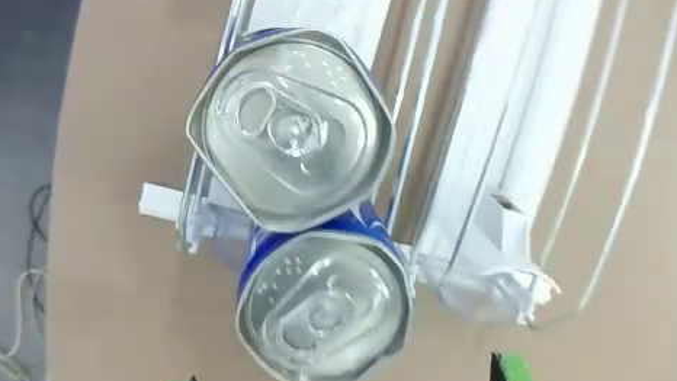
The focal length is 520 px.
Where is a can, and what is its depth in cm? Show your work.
Pixel: (288, 121)
Opposite edges: (237, 50), (354, 206)
Apparent size = √((354 - 237)² + (206 - 50)²) = 195 px
Real size ≈ 5.1 cm
Distance = focal length × real size / apparent size = 520 × 5.1 / 195 = 13.6 cm
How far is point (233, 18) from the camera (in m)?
0.24
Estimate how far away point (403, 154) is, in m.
0.28
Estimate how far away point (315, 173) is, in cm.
13.6
